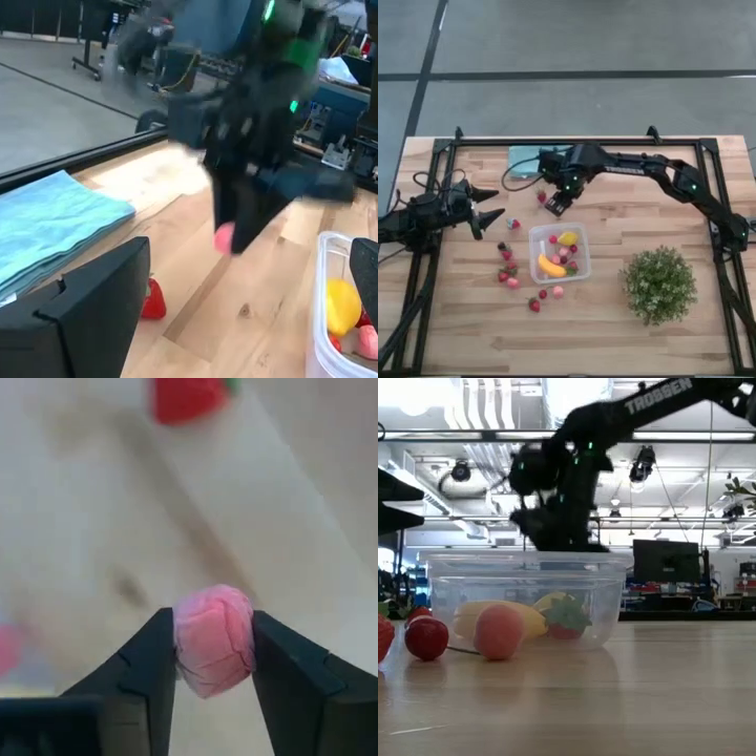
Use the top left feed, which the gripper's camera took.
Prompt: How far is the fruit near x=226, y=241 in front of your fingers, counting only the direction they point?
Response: 17.6 centimeters

